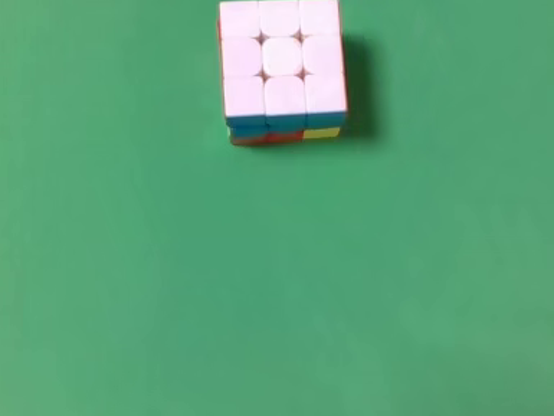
what is distance of the surface at (94, 208) to the camera
I need it in millimeters.
440
From where this photo was taken, how far away is the surface at (81, 131)? I need it in millimeters.
445
For this image, determine the depth of the surface at (302, 91). I need it in millimeters.
397
Is distance camera to the surface at (56, 148) smaller than 300 millimetres? (yes/no)
No
Quick check: how far is the surface at (94, 208) from the surface at (351, 65)? I need it in millimeters.
151
